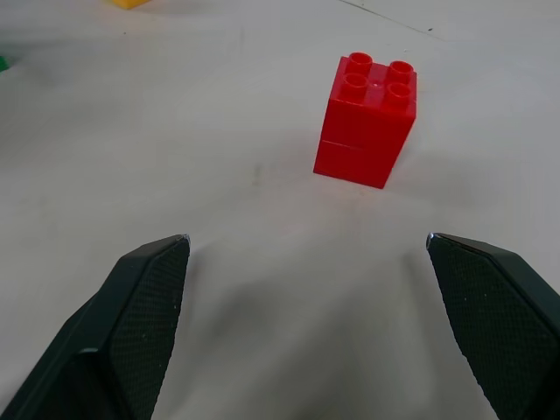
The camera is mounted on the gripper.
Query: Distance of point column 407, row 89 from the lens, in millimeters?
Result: About 124 mm
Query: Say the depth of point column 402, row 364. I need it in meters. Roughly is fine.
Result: About 0.10 m
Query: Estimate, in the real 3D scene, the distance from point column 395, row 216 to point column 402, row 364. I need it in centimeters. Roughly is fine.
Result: About 6 cm
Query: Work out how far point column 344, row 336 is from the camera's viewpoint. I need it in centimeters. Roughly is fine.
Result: About 10 cm
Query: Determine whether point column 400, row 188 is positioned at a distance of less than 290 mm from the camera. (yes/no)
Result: Yes
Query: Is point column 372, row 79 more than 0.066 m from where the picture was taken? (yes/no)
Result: Yes
